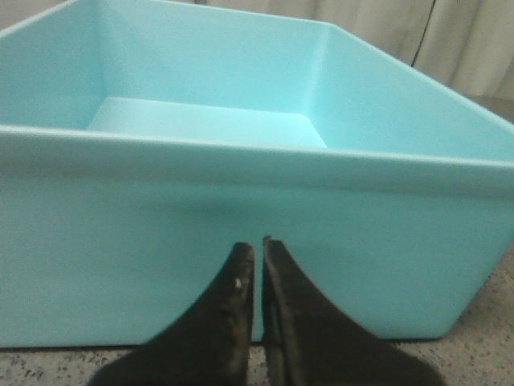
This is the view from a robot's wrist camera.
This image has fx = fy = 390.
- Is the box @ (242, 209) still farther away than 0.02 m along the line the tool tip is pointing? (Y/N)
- Y.
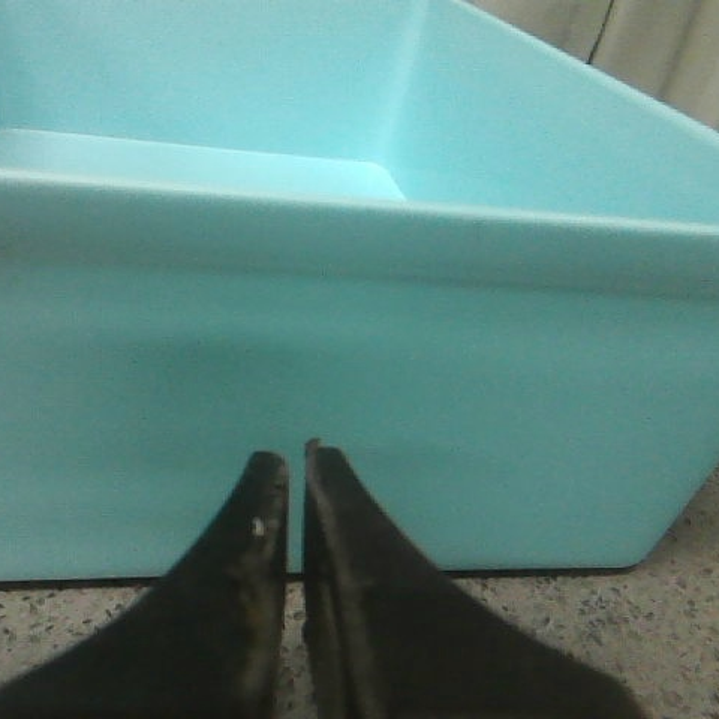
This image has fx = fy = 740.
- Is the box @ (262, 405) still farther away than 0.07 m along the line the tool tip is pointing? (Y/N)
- N.
